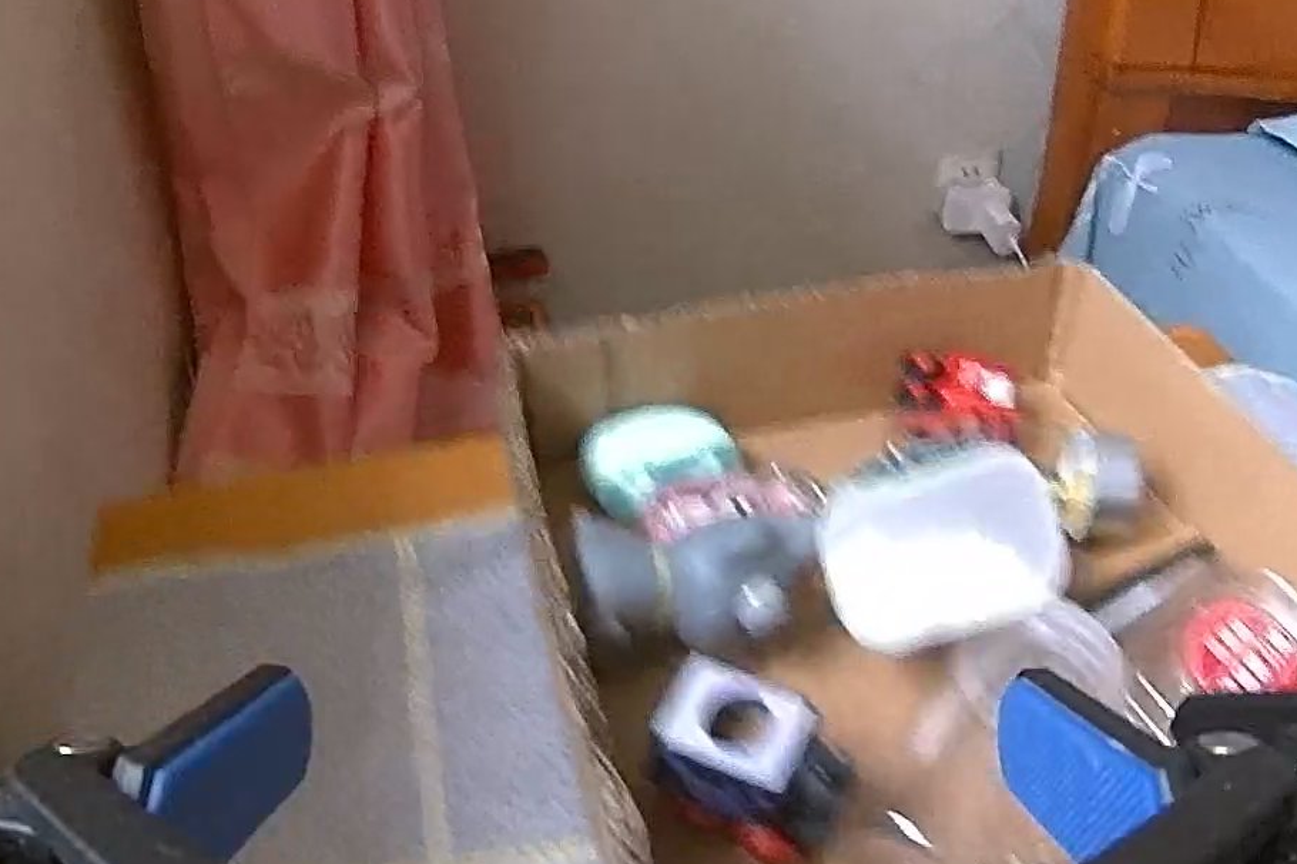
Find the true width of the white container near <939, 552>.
66 mm.
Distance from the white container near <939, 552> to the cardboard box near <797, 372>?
159 mm.
